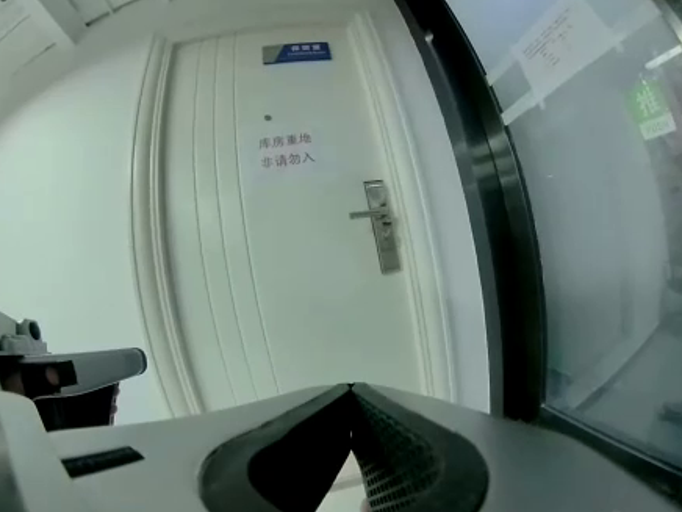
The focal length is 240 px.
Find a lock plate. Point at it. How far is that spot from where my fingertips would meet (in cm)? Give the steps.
Where the fingertips would meet: at (336, 379), depth ≈ 10.7 cm
Lock plate: at (380, 223), depth ≈ 81.9 cm
Forward = object depth - fingertip depth = 81.9 - 10.7 = 71.2 cm
Right of the fingertips ≈ 11.3 cm
Down from the fingertips ≈ -21.2 cm
Distance = √(forward² + right² + down²) = √(71.2² + 11.3² + (-21.2)²) = 75.1 cm
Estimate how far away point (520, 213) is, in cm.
74.6
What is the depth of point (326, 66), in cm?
80.0
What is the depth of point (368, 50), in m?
0.79
